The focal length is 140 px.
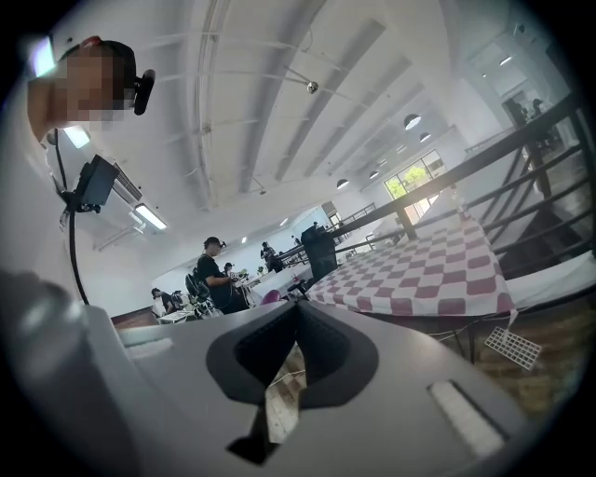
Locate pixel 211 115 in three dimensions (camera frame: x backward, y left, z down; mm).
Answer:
(-1788, 1512, -2111)

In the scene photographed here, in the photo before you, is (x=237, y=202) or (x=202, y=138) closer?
(x=202, y=138)

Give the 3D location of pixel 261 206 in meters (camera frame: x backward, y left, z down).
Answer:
(-5.038, 1.364, -1.076)

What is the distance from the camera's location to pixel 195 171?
8.834 feet

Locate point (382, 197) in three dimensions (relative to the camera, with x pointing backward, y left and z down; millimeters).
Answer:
(-6607, -4373, -2013)

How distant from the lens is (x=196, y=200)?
12.276ft

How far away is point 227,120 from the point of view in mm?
2179

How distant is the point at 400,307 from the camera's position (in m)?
0.423

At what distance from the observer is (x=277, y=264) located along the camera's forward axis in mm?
3451

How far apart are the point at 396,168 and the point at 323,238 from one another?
21.407ft

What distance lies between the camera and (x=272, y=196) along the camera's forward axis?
5233 mm

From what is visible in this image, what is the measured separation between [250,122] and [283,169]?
2466 millimetres

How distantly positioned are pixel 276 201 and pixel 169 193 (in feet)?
11.365

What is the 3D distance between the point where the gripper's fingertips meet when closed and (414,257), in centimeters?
81.4

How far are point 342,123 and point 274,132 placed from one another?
2.430m

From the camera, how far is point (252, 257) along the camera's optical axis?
548.6 centimetres

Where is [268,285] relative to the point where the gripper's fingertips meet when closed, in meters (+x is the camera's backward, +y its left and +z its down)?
(-1.870, 0.426, 0.677)

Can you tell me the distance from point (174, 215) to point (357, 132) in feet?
22.414

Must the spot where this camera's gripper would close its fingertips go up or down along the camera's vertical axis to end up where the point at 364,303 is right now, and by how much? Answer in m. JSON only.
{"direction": "down", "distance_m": 0.261}

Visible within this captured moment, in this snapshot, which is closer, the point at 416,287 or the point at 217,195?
the point at 416,287

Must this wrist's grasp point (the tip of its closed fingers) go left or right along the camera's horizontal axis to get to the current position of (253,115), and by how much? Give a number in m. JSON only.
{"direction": "left", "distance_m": 0.948}

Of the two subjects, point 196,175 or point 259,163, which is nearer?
point 196,175

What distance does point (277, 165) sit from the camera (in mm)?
4600

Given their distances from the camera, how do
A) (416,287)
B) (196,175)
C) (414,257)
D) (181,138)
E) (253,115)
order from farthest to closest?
(196,175) → (253,115) → (181,138) → (414,257) → (416,287)

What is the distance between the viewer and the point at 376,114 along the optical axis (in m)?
3.572

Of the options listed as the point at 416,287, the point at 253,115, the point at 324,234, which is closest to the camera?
the point at 416,287

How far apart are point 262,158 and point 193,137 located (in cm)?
217.2
